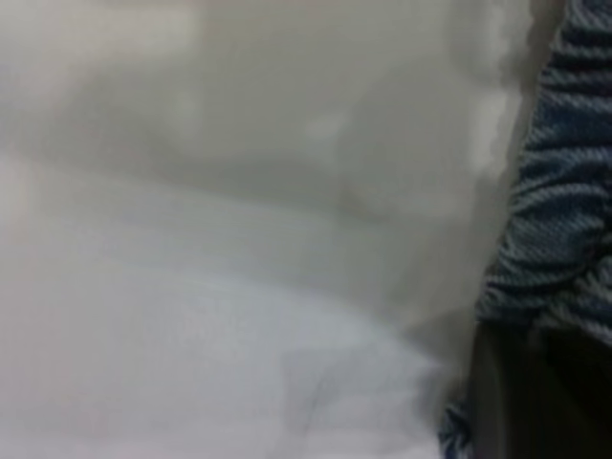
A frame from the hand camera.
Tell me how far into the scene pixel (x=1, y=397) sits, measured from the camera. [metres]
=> 0.127 m.
